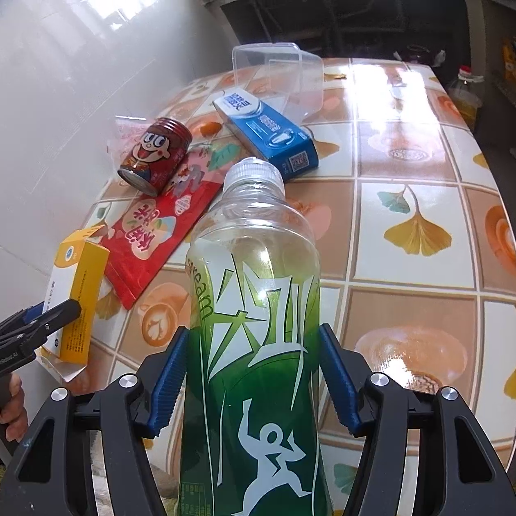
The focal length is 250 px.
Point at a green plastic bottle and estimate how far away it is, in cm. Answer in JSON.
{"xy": [252, 474], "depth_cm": 7.4}
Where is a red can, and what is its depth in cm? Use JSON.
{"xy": [152, 161], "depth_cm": 25.8}
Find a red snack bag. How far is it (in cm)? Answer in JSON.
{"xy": [143, 239], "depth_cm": 26.6}
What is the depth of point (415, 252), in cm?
15.1
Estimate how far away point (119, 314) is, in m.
0.234
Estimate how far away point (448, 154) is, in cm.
17.1
